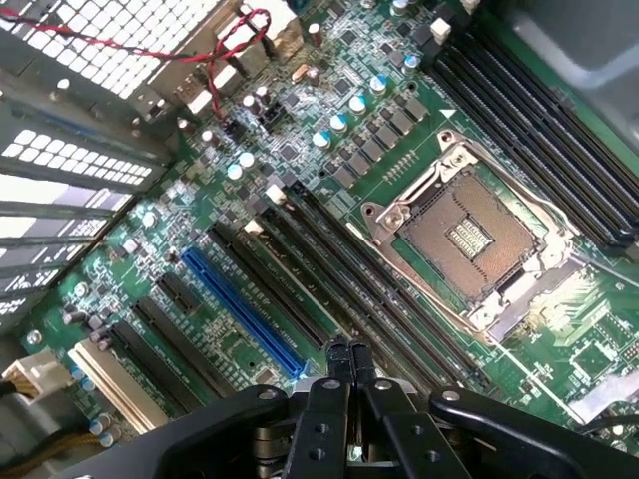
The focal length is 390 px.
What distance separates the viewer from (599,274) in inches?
7.96

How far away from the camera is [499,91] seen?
20.3 cm

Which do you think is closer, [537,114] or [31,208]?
[31,208]

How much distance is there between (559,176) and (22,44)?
0.233 meters

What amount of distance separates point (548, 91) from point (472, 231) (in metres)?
0.080

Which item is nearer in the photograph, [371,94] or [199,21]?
[199,21]

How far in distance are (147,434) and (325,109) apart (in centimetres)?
17.7

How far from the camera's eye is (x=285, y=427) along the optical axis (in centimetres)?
9.9

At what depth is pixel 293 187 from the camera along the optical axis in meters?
0.197

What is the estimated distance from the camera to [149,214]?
223mm

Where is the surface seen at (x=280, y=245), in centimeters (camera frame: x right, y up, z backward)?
(-2.1, -0.1, -21.4)

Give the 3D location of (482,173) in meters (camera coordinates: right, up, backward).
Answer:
(0.086, 0.037, -0.206)

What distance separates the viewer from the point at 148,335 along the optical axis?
0.737ft

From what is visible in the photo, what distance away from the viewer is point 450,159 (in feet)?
0.663

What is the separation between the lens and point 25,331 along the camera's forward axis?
0.758ft

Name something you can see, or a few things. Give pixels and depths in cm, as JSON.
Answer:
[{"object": "open processor socket", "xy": [470, 234], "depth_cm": 20.7}]

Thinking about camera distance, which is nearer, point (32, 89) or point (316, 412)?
point (316, 412)

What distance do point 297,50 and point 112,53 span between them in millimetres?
96
